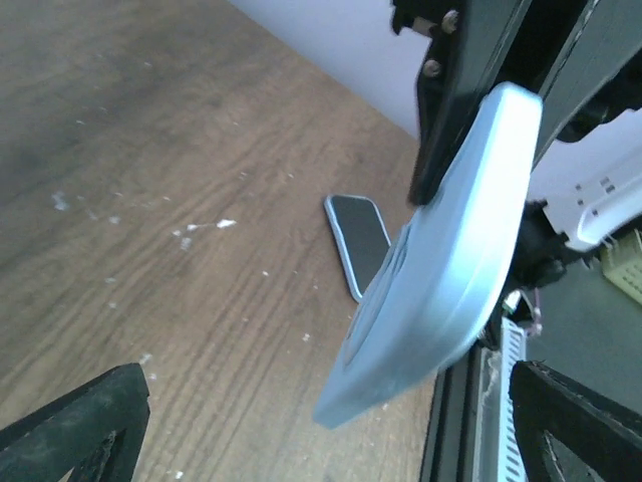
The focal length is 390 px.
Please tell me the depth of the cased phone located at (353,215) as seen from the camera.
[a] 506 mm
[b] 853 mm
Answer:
a
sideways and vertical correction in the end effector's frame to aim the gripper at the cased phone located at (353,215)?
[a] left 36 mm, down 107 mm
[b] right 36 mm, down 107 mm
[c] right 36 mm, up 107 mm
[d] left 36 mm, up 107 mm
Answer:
b
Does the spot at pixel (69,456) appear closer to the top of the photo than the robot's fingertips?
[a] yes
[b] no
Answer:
b
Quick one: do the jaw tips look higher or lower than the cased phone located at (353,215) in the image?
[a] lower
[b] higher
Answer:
a
